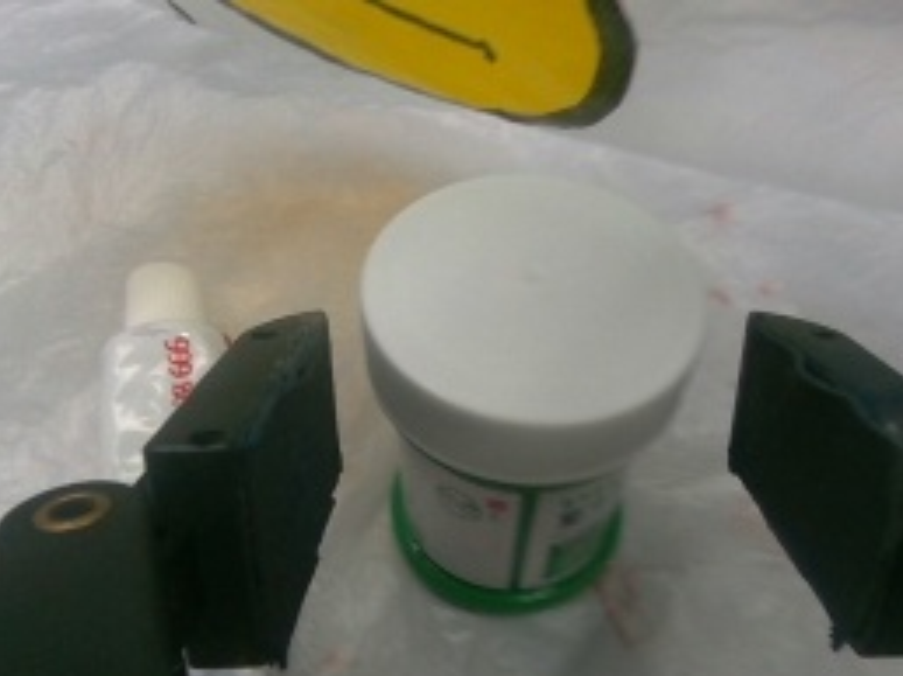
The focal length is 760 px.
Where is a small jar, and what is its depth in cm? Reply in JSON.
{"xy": [533, 376], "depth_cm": 8.1}
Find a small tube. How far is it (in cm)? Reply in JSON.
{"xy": [155, 341], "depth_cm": 12.4}
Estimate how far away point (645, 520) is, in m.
0.13
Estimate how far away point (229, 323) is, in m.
0.14
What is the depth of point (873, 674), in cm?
11.9
